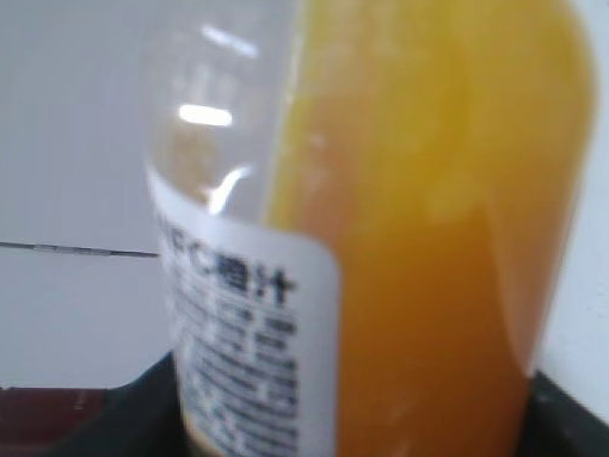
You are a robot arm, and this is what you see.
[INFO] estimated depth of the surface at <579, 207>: 21.8cm
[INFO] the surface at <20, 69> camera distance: 37.7cm
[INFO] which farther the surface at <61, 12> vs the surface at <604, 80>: the surface at <61, 12>
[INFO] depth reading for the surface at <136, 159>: 39.3cm
